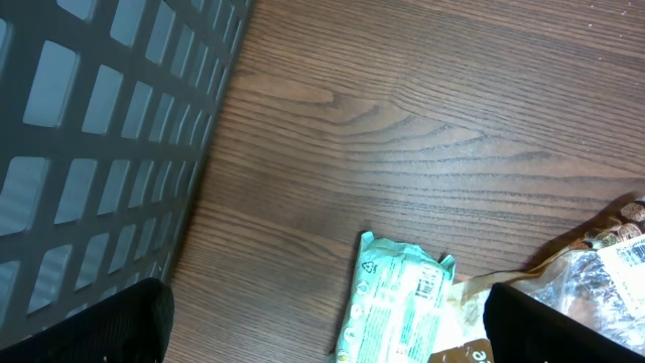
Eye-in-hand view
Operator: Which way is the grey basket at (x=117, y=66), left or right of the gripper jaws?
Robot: Left.
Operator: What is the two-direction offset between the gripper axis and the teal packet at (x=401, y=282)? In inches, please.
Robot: 2.4 in right, then 4.4 in down.
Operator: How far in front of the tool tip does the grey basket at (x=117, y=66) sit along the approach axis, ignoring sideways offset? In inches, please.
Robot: 2.6 in.
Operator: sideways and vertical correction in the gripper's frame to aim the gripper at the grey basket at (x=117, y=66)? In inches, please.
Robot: 3.2 in left, then 2.2 in up.
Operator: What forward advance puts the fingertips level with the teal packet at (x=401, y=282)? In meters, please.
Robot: 0.126 m.
